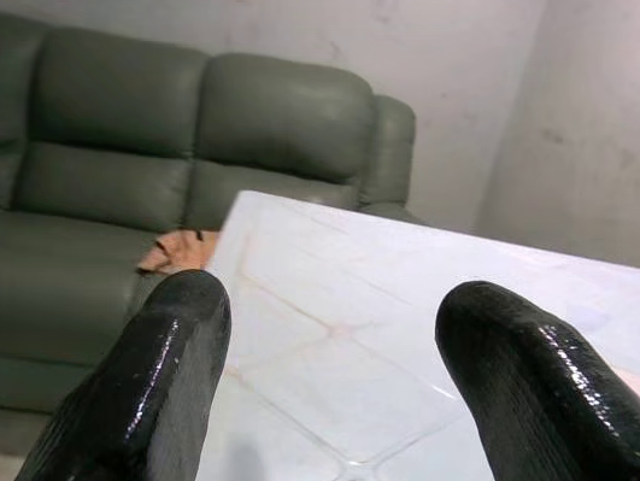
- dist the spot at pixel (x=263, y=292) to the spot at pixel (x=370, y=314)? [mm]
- About 102 millimetres.
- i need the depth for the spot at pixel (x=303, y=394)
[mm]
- About 324 millimetres.
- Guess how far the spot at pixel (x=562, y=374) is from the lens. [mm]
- About 67 millimetres.
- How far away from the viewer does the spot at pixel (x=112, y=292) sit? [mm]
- About 971 millimetres.
